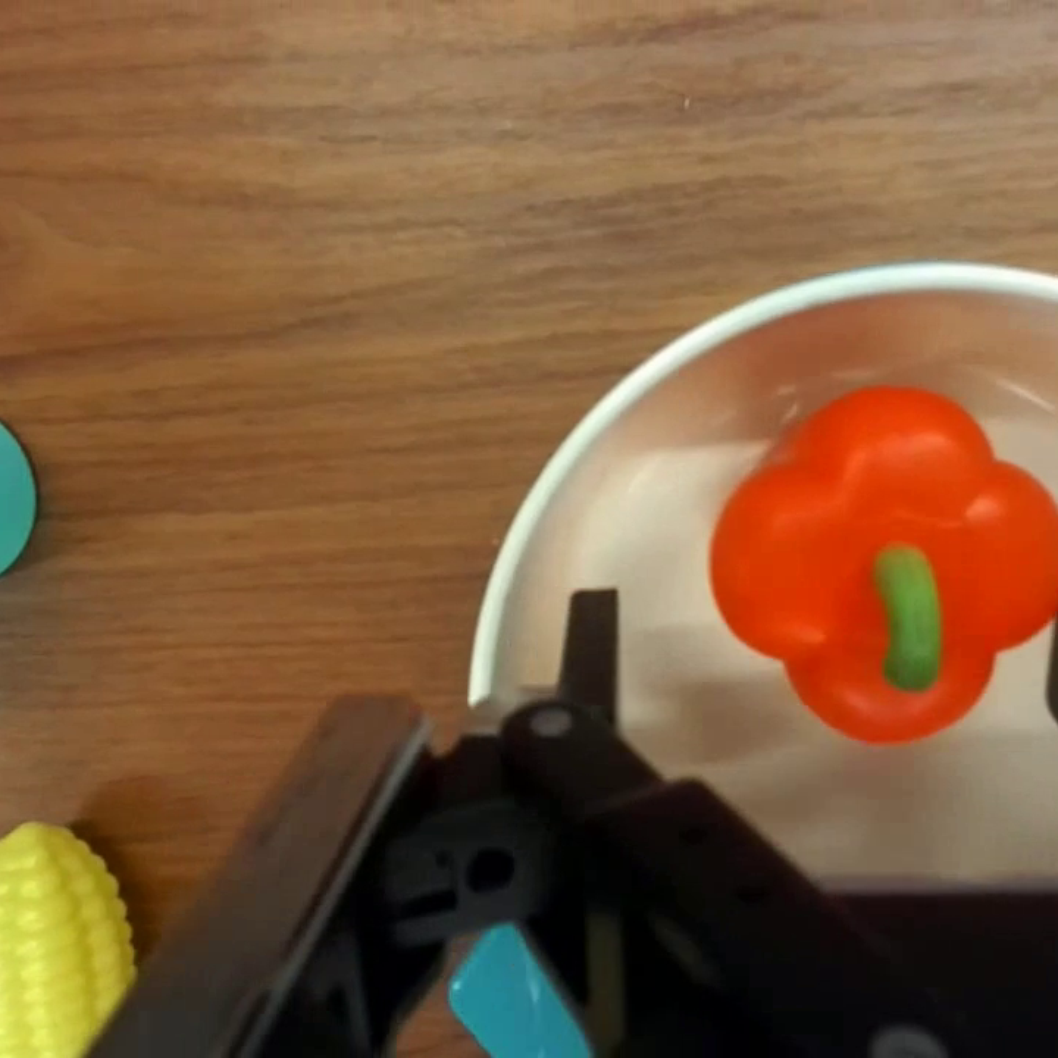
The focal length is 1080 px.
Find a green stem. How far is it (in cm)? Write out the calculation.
Pixel: (911, 617)
Edge pixels: (902, 545), (917, 691)
Apparent size = √((917 − 902)² + (691 − 545)²) = 147 px
Physical size ≈ 2.1 cm
Distance = focal length × physical size / apparent size = 1080 × 2.1 / 147 = 15.4 cm
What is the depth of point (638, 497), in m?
0.212
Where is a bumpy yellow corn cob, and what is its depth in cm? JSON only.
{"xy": [38, 942], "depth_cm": 20.8}
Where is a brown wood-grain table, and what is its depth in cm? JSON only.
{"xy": [229, 193], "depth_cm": 21.8}
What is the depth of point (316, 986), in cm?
8.5
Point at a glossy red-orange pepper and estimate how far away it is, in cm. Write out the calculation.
Pixel: (819, 550)
Edge pixels: (773, 448), (994, 664)
Apparent size = √((994 − 773)² + (664 − 448)²) = 309 px
Physical size ≈ 4.8 cm
Distance = focal length × physical size / apparent size = 1080 × 4.8 / 309 = 16.8 cm
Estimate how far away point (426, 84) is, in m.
0.212
